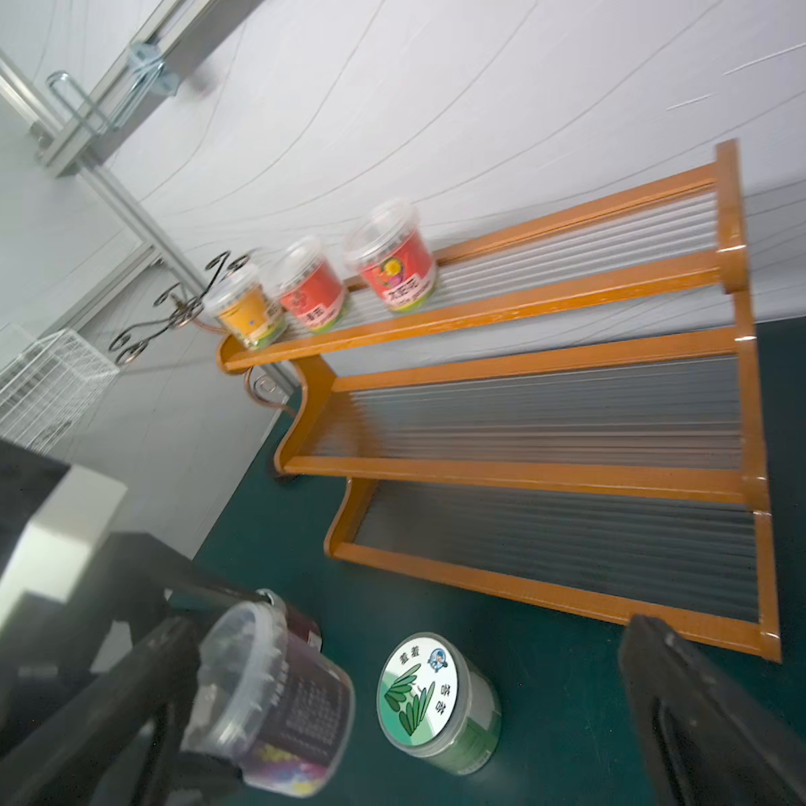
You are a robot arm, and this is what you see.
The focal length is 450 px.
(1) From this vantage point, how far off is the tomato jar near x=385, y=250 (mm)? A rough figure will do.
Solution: 352 mm
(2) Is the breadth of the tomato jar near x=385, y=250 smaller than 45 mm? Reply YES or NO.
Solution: NO
